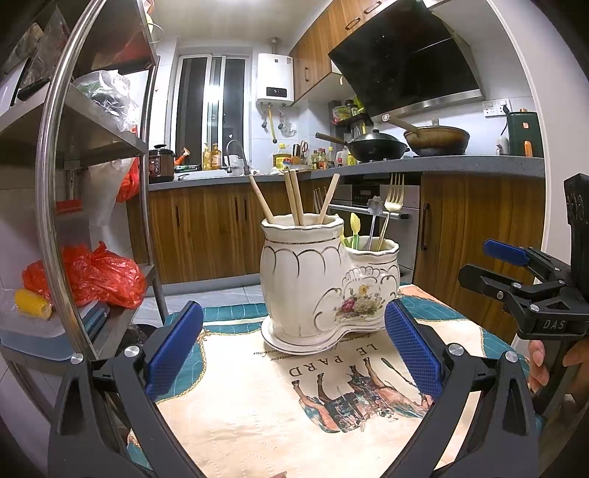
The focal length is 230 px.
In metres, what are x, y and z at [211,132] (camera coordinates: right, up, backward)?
(-0.782, 1.054, -1.932)

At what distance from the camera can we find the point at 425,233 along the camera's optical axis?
2.071 feet

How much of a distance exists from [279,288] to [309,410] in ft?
0.400

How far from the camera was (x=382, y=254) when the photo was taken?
0.235 metres

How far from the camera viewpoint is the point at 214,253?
1.501 m

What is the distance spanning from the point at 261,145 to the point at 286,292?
204.4cm

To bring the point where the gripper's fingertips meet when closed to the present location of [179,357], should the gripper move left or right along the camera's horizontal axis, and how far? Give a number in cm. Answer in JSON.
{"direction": "left", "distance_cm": 4.7}

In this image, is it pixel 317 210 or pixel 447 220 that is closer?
pixel 447 220

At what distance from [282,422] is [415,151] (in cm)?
105.6

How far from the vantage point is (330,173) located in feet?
3.631

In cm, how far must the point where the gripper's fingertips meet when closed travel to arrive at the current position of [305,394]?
12.5

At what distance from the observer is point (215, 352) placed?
23.7 cm

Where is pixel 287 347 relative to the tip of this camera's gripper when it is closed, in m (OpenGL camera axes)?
(-0.004, -0.081, -0.097)

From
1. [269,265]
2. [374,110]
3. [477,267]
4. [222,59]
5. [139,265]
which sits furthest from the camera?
[222,59]

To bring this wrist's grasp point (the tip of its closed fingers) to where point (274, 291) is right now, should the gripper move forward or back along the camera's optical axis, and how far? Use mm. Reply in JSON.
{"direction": "forward", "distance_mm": 87}

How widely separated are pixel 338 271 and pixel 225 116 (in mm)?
2265

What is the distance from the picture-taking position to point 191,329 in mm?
93

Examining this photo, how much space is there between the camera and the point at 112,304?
1.229 feet

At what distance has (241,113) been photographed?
6.560 feet

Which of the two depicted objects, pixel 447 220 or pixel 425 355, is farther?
pixel 447 220

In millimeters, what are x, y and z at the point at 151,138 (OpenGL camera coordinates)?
(-1188, 873, -1506)

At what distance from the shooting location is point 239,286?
1618mm

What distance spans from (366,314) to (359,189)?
2.569 ft

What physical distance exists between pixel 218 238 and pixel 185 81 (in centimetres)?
172.4

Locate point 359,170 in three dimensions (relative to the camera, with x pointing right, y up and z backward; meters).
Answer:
(0.281, 0.295, -0.882)

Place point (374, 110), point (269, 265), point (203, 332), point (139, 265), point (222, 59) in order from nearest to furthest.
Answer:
point (269, 265) < point (203, 332) < point (139, 265) < point (374, 110) < point (222, 59)
